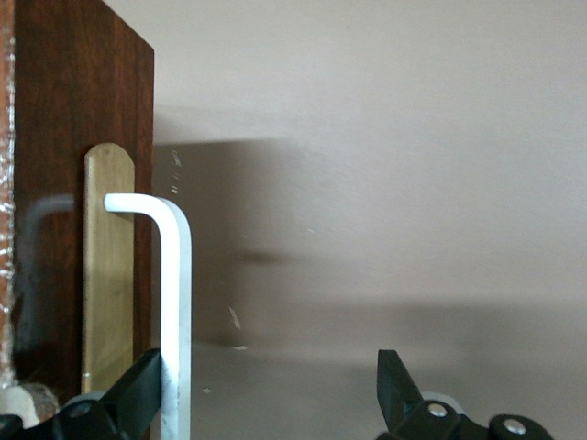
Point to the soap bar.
not found
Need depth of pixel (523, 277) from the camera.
0.255 m
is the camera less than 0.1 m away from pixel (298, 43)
no
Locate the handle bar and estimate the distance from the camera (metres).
(173, 312), 0.141 m
